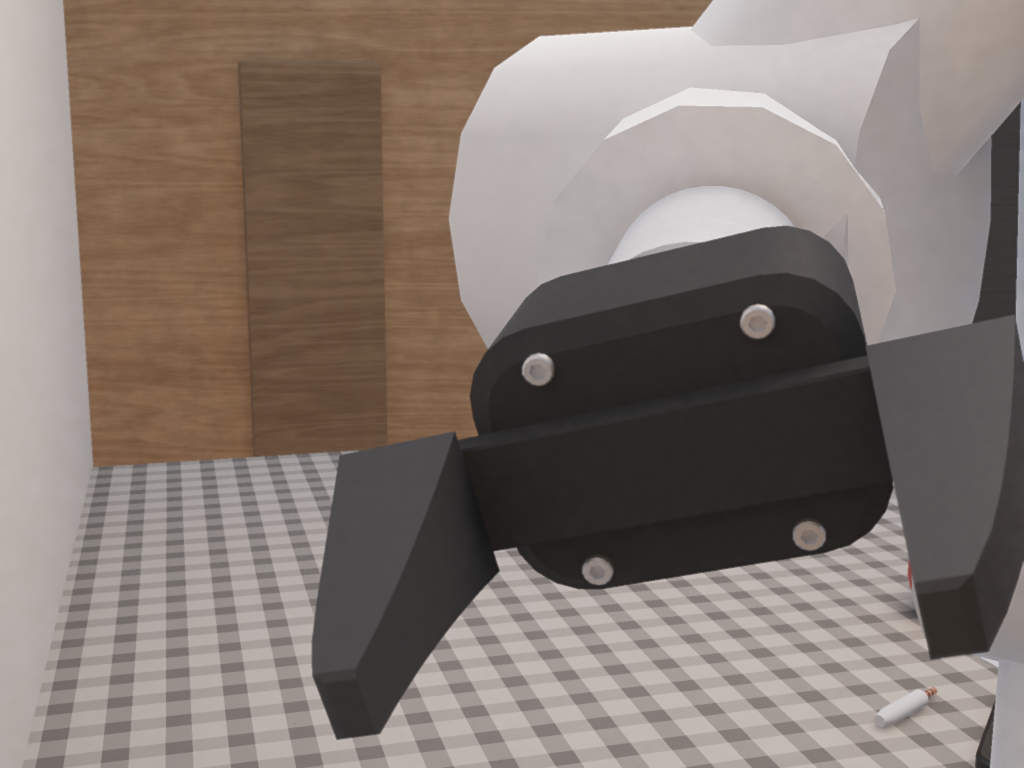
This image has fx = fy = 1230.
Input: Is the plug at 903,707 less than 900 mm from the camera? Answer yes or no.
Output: yes
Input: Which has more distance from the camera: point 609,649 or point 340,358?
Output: point 340,358
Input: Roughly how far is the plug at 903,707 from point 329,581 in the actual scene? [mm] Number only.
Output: 502
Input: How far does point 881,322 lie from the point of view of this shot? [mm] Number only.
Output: 279
